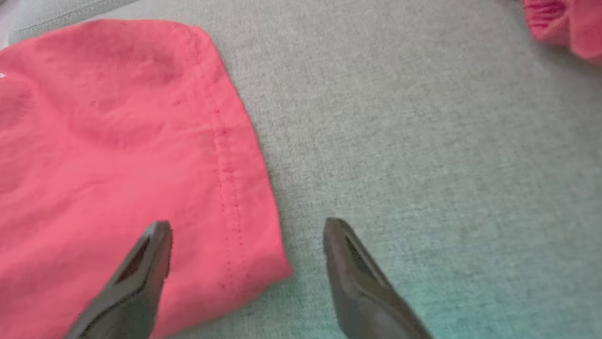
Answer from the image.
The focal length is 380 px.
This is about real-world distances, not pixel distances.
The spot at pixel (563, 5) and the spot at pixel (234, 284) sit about 157 millimeters from each other.
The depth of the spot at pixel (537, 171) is 132 millimeters.
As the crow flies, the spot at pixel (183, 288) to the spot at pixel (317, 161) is 67 millimeters.
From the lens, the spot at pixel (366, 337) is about 78 millimeters away.
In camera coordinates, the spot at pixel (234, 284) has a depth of 114 millimeters.
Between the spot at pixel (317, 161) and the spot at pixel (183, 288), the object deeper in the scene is the spot at pixel (317, 161).
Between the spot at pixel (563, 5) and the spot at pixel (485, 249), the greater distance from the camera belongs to the spot at pixel (563, 5).
